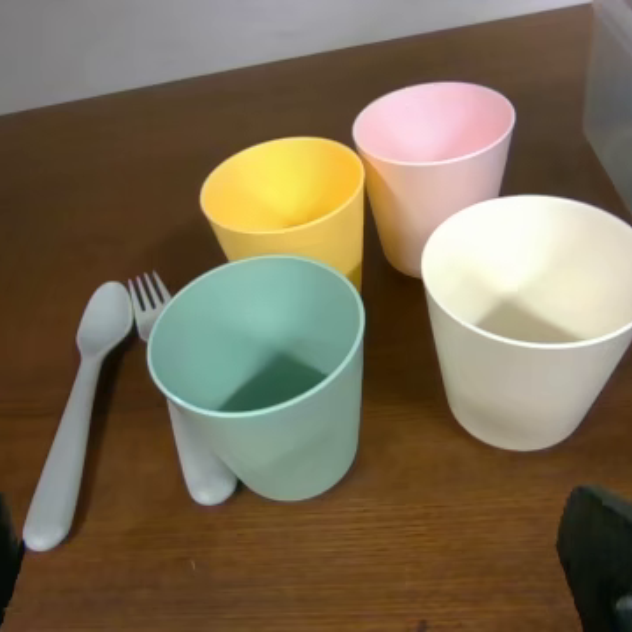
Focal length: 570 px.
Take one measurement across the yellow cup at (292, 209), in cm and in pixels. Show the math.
Actual size ≈ 7.3 cm
Edges: (202, 205), (361, 213)
Size in pixels = √((361 - 202)² + (213 - 205)²) = 159 px
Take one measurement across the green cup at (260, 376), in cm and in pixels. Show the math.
Actual size ≈ 7.3 cm
Edges: (150, 371), (361, 381)
Size in pixels = √((361 - 150)² + (381 - 371)²) = 211 px
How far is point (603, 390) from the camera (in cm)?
25.1
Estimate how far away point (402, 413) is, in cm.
26.3
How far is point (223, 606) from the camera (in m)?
0.220
